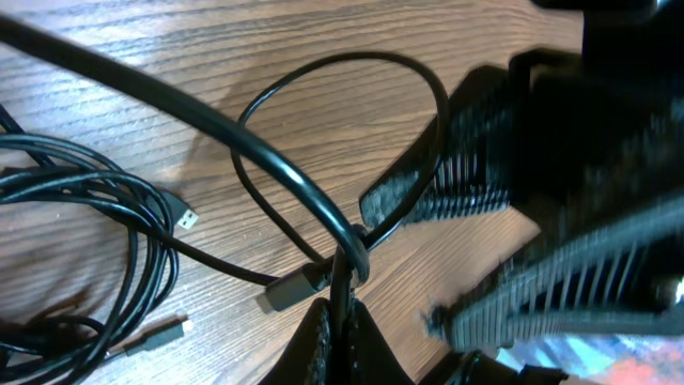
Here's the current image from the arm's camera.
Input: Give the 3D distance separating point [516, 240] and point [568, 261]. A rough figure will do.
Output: 0.63 m
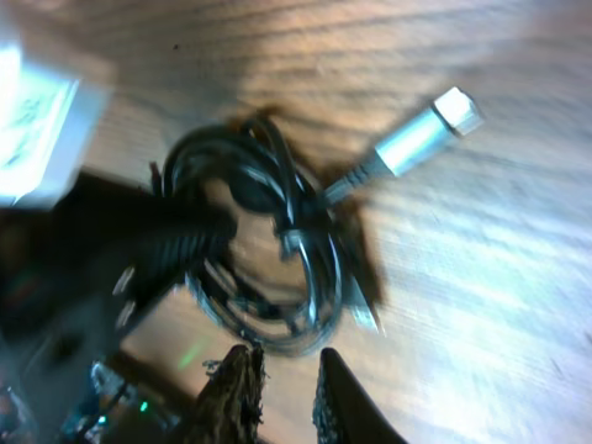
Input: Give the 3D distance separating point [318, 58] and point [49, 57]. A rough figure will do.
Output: 0.09 m
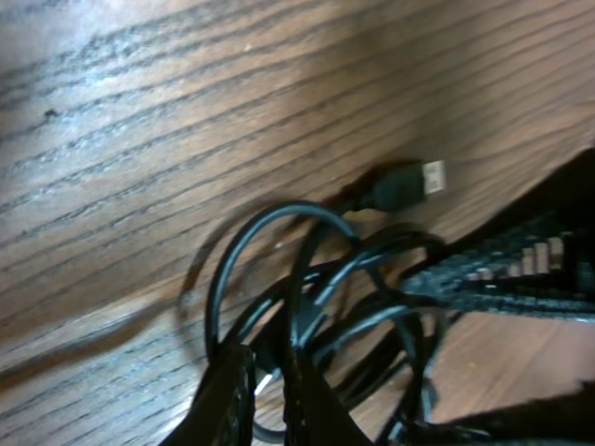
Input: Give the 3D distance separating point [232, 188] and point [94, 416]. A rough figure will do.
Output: 0.07 m
